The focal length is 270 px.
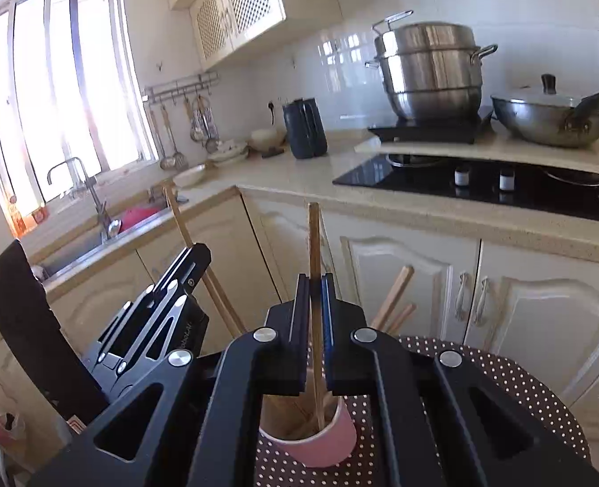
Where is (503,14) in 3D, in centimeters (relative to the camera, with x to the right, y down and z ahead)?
(63.2, -69.0, 43.5)

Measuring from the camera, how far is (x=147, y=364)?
3.71 inches

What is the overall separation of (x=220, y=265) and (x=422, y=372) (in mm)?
1000

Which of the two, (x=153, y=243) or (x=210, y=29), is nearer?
(x=153, y=243)

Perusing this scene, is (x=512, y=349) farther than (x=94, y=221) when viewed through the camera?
No

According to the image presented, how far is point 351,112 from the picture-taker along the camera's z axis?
3.731ft

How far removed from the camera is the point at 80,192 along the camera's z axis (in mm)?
1016

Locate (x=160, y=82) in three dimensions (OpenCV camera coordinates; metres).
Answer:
(-0.749, -0.815, 1.124)

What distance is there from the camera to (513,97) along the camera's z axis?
1.221 ft

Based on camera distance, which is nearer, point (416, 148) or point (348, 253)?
point (416, 148)

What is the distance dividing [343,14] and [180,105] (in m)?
0.94

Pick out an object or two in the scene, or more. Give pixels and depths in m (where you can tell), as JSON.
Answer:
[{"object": "counter", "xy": [296, 170], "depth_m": 0.909}, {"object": "wok", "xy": [549, 117]}, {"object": "steel pot", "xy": [431, 68], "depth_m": 0.469}, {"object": "cup", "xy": [314, 441], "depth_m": 0.179}]

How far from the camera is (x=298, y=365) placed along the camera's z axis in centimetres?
7.3

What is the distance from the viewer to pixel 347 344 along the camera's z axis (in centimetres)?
8.0

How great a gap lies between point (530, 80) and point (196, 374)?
101.5 centimetres

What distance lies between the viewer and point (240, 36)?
0.91 m

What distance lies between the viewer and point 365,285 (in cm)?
73.4

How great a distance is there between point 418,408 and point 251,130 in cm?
168.5
